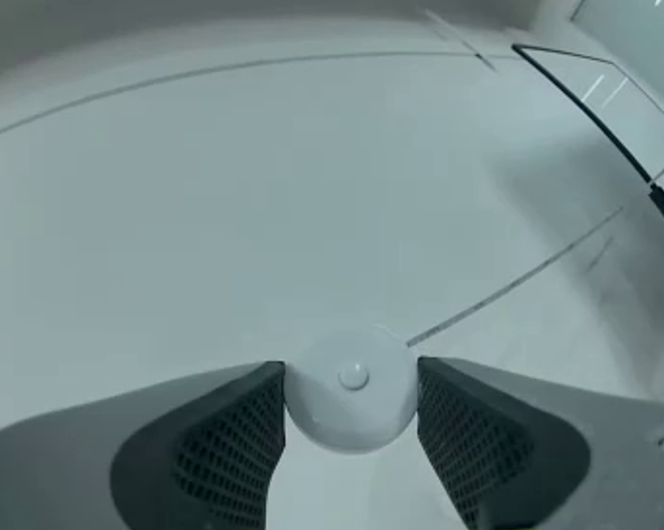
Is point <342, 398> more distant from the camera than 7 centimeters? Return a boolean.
true
